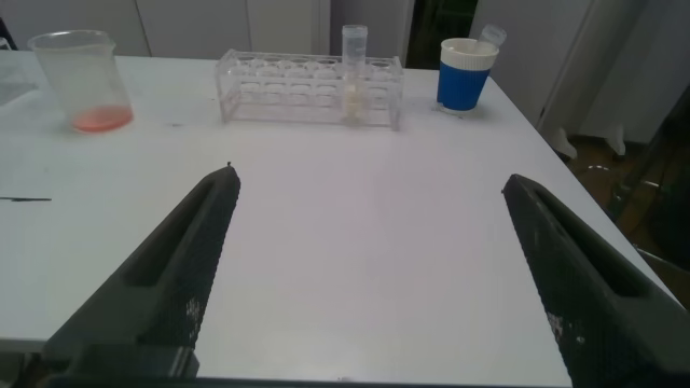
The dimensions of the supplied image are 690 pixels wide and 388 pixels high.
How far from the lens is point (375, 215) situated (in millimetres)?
337

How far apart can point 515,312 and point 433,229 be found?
0.097 metres

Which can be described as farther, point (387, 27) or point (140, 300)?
point (387, 27)

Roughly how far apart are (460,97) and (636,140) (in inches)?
72.97

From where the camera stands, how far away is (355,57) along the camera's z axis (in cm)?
43.5

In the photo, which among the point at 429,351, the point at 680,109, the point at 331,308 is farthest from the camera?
the point at 680,109

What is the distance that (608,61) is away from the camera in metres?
1.568

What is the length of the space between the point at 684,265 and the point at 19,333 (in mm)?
1717

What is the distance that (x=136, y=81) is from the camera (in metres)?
0.566

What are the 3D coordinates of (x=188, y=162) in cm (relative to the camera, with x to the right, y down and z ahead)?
(-17.5, -4.0, 39.5)

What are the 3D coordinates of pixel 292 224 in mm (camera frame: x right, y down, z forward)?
(-46, 25, 322)

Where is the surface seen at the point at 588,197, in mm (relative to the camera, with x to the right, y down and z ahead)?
(259, 0, 366)

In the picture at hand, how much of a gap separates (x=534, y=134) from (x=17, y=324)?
56.9cm

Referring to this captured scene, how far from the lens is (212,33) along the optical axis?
51.59 inches

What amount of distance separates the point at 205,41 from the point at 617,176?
187.5 cm

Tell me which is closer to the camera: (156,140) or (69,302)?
(69,302)

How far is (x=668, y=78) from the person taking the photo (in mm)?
1564

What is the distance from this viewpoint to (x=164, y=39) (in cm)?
132.3

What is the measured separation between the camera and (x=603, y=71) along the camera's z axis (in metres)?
1.590

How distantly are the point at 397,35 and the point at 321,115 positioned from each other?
0.812 metres

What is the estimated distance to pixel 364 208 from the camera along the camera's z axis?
0.343 metres

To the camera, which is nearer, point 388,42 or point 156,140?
point 156,140

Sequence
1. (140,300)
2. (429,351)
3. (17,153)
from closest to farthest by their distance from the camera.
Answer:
(140,300)
(429,351)
(17,153)
